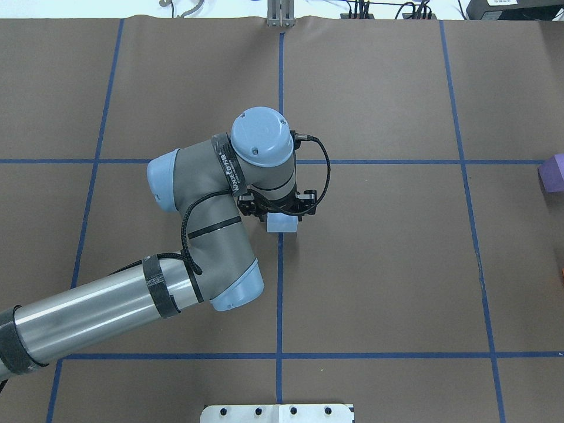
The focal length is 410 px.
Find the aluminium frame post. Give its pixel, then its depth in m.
(280, 13), 0.992 m
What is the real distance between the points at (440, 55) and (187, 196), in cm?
78.8
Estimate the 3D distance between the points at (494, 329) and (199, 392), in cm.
56.0
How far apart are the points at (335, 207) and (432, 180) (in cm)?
22.1
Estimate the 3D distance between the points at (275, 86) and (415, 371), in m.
0.68
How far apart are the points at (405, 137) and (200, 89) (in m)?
0.49
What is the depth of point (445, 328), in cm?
78.1
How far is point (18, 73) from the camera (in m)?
0.97
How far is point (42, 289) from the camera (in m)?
0.79
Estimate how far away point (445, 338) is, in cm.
77.2
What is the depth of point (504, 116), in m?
0.94
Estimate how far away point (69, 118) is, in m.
0.93
